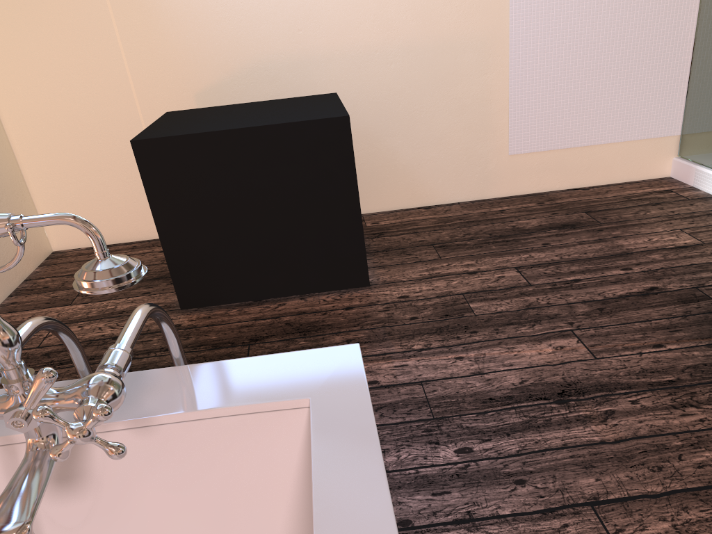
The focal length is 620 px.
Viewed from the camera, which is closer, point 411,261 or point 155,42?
point 411,261

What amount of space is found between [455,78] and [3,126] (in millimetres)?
2535

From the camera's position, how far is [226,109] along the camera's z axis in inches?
118

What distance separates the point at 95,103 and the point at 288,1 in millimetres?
1195

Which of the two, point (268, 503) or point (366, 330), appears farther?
point (366, 330)

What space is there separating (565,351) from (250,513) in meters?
1.52

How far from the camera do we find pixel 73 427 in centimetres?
61

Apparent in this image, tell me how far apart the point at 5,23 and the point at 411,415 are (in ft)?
9.66

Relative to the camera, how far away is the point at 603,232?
3144mm

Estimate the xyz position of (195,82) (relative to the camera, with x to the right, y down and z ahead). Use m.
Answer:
(-0.88, -1.15, 3.40)

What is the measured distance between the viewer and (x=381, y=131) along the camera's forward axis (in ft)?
11.8

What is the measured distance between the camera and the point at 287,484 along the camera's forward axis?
0.94 meters

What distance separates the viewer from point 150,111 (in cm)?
344

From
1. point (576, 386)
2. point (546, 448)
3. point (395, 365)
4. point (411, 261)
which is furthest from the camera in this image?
point (411, 261)

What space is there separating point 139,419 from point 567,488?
45.5 inches

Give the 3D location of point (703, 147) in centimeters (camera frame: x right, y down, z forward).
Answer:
(201, -84, 357)

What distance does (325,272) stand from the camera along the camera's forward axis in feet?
9.08

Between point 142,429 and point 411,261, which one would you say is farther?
point 411,261

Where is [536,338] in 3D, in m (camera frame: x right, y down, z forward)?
(0.66, 0.17, 2.26)

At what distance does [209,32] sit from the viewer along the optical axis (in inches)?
130

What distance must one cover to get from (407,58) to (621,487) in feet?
8.63

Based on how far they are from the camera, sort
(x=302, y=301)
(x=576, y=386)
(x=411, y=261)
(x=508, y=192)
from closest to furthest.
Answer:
(x=576, y=386), (x=302, y=301), (x=411, y=261), (x=508, y=192)

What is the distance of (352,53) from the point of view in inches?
134
